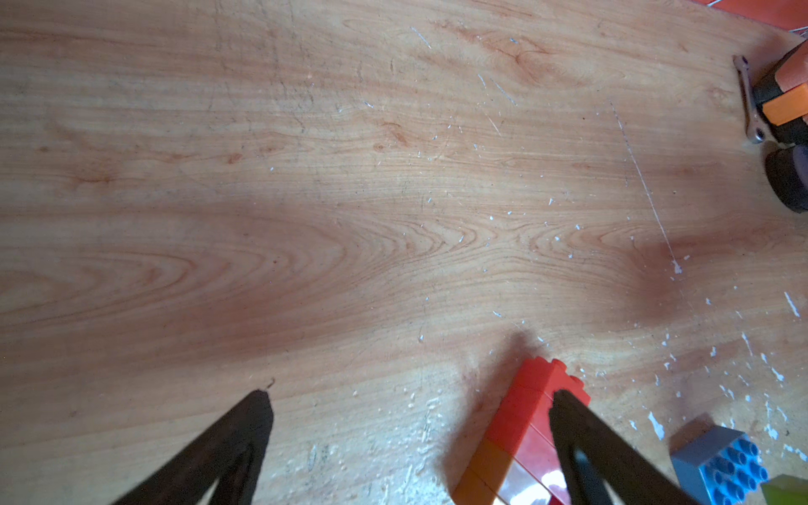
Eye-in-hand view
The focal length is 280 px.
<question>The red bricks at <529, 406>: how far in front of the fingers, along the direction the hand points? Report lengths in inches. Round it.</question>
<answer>That'd be 2in.</answer>
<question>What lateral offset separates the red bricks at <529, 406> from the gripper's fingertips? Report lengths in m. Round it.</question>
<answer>Probably 0.07m right.</answer>
